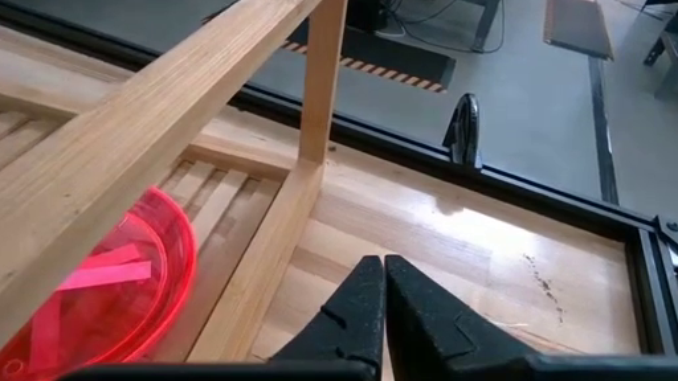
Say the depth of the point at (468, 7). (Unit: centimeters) 327.4 centimeters
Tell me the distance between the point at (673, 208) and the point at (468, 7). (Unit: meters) 2.103 meters
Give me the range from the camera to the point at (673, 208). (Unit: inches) 72.7 inches
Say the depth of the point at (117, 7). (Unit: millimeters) 2629 millimeters
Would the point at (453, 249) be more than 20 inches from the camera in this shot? no
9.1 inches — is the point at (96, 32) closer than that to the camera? no
